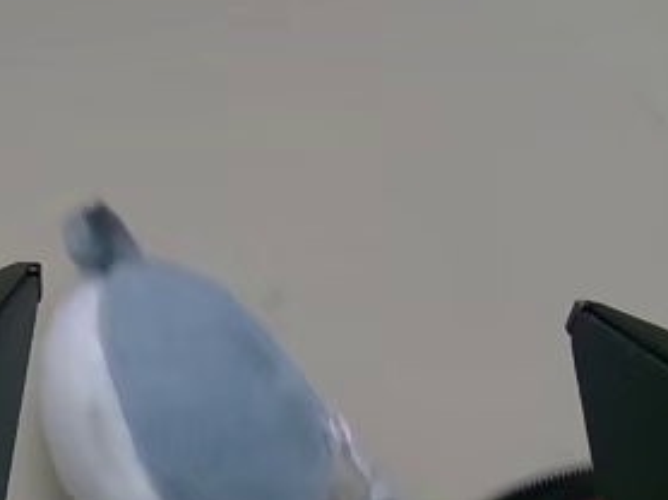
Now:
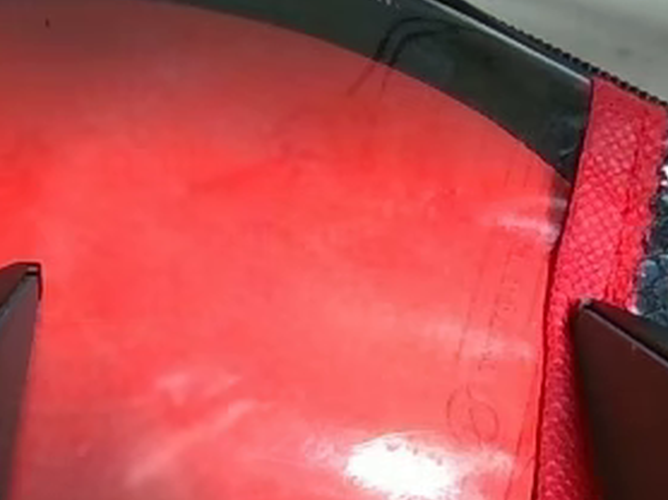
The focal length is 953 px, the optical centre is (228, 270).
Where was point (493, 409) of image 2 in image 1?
out of view
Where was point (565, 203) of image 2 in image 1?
out of view
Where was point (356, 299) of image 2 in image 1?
out of view
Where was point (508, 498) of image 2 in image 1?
out of view
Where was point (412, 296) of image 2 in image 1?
out of view
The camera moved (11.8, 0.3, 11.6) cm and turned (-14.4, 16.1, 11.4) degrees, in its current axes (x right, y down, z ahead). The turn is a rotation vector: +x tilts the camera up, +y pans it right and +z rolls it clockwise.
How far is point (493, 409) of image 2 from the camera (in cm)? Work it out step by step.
Match in image 1: out of view, so can't triangulate
Depth ≈ 12.8 cm
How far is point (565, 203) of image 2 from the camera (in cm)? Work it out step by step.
Match in image 1: out of view, so can't triangulate
Depth ≈ 13.8 cm
